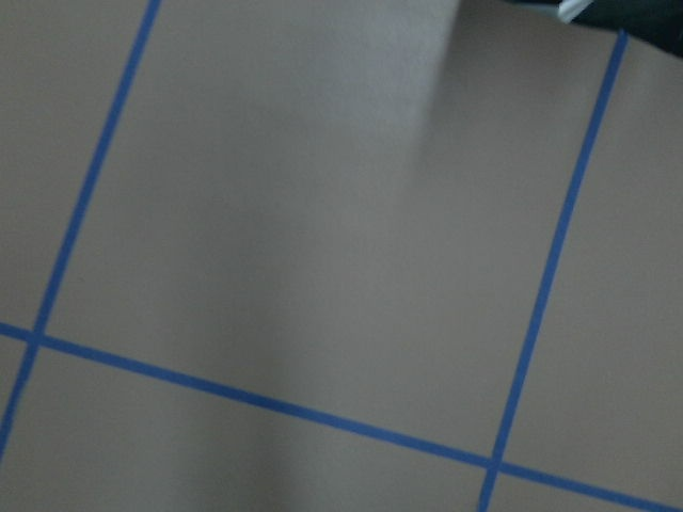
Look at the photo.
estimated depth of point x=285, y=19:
427 mm
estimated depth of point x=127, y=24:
419 mm
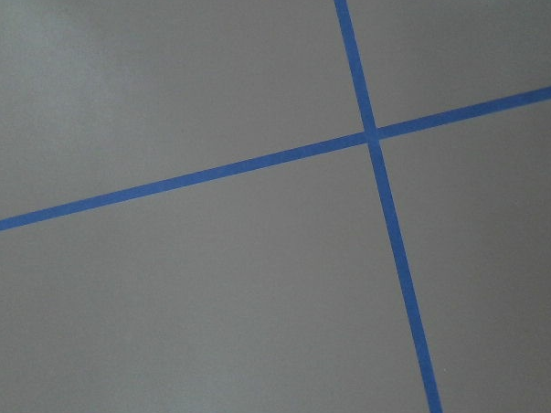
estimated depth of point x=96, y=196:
388 mm
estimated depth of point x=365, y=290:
357 mm
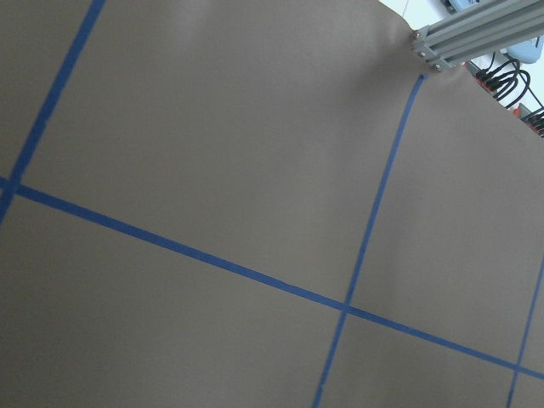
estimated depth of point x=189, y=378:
436 mm
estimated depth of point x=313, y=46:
496 mm
